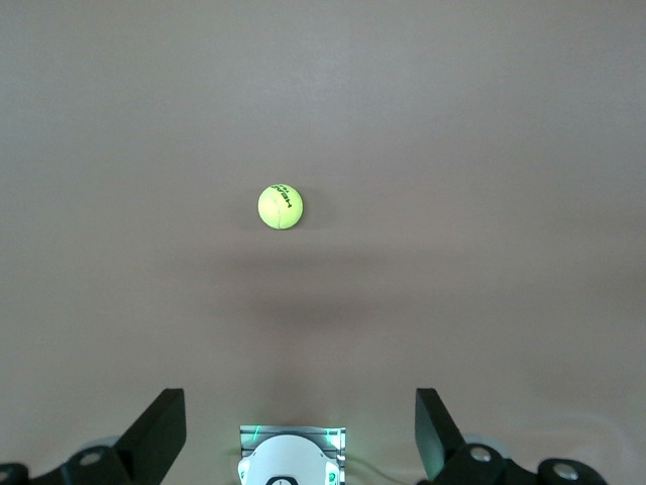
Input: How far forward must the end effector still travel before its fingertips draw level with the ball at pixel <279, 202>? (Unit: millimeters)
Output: 407 millimeters
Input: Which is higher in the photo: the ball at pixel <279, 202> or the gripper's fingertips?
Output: the ball at pixel <279, 202>
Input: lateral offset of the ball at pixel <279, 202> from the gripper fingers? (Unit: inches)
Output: 2.3 inches left
